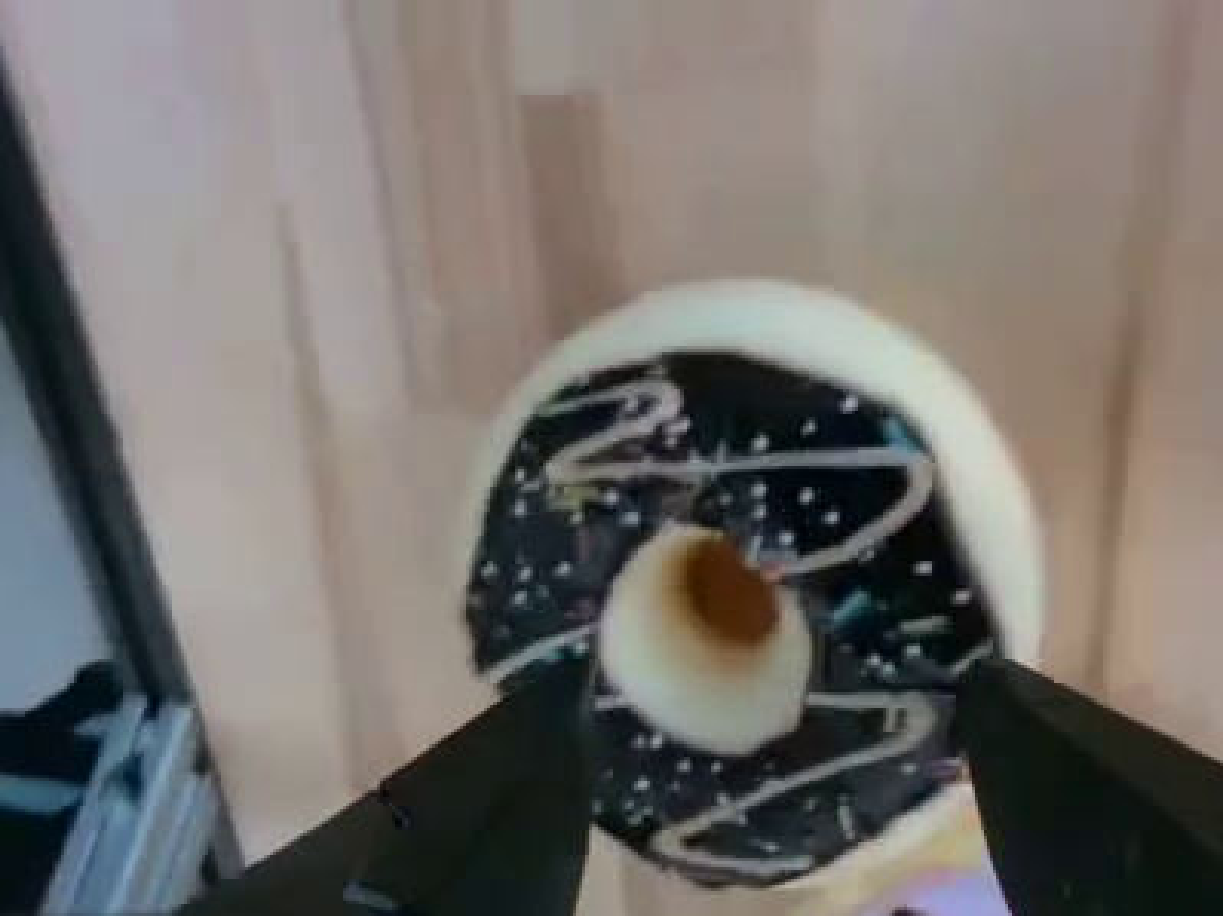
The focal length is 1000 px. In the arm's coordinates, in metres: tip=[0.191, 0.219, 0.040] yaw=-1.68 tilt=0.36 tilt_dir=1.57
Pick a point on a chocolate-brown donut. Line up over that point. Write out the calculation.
Chocolate-brown donut: at (727, 611)
Where the gripper would land: (816, 683)
Offset right in the picture ≈ -0.012 m
Offset up in the picture ≈ 0.005 m
Picture right, in the arm's axes = (cos(yaw), sin(yaw)) = (cos(-1.68), sin(-1.68)) = (-0.109, -0.994)
Picture up, in the arm's axes = (-sin(yaw), cos(yaw)) = (0.994, -0.109)
Move = offset right × picture right + offset up × picture up = -0.012 × (-0.109, -0.994) + 0.005 × (0.994, -0.109) = (0.006, 0.011) m
New position = tip + move = (0.191, 0.219) + (0.006, 0.011) = (0.197, 0.230) m
Distance to move = √(0.006² + 0.011²) = 0.013 m
Lined up already (within 0.02 m)? 0.013 < 0.02, so yes
